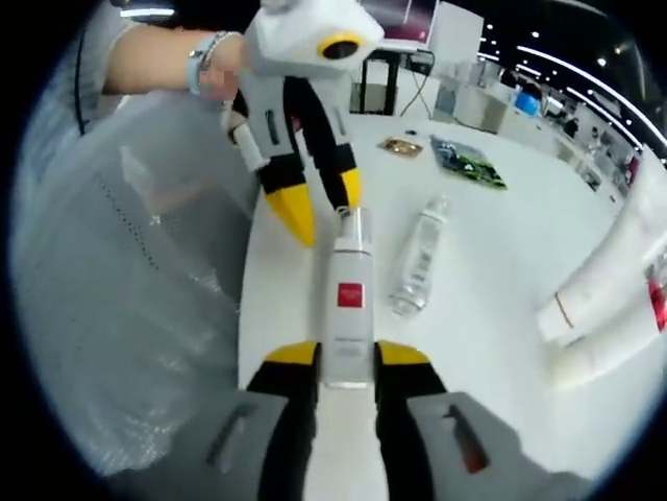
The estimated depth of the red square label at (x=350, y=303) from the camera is 4.9 inches.
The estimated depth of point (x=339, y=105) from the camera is 6.0 inches.
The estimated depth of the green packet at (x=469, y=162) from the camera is 12.3 inches.
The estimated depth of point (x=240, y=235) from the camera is 8.2 inches.
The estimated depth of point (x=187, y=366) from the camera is 4.5 inches.
